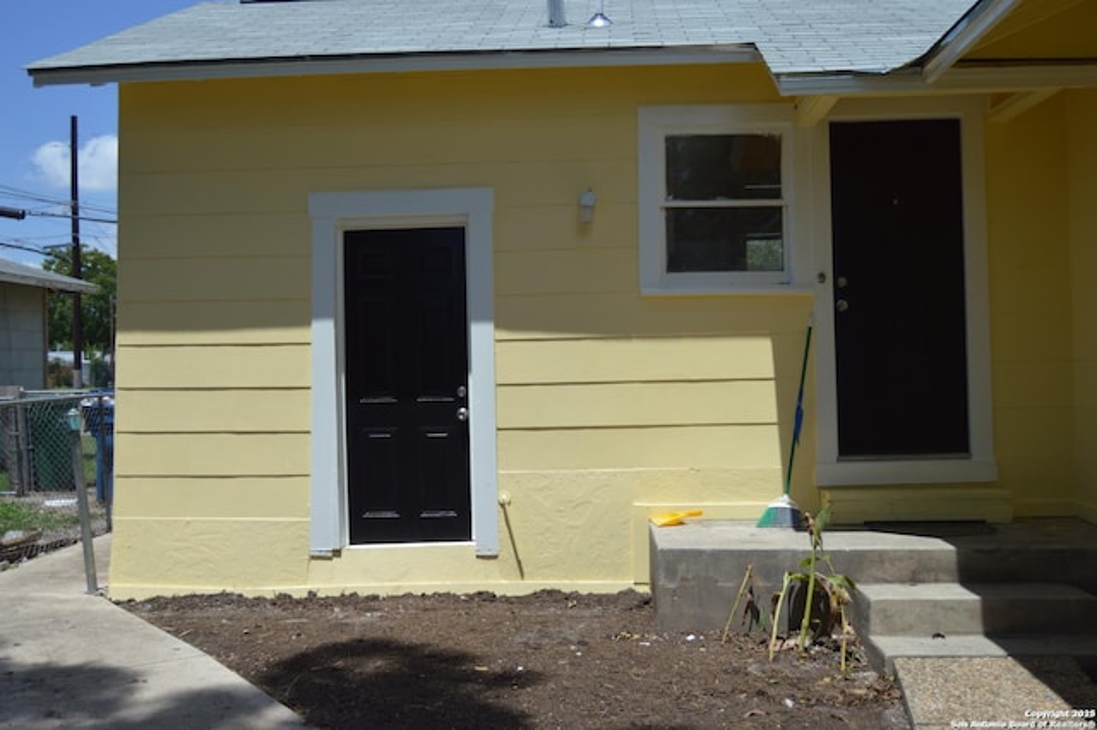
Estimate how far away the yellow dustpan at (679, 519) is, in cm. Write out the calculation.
Edge pixels: (650, 520), (702, 514)
Physical size: about 31.8 cm
Size in pixels = sqrt((702 - 650)^2 + (520 - 514)^2) = 52 px
Focal length: about 940 px
Distance from the camera = focal length * physical size / size in pixels = 940 * 31.8 / 52 = 574.8 cm
